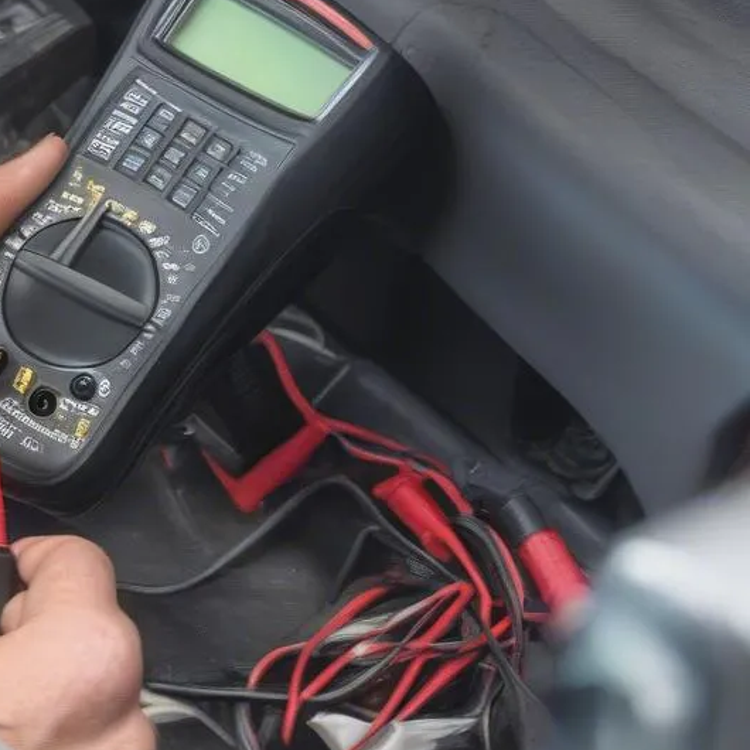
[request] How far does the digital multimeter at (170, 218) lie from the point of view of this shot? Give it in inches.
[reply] 35.4in
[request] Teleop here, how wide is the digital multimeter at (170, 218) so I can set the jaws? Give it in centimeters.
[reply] 8.9cm
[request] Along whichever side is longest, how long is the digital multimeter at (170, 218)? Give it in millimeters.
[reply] 189mm
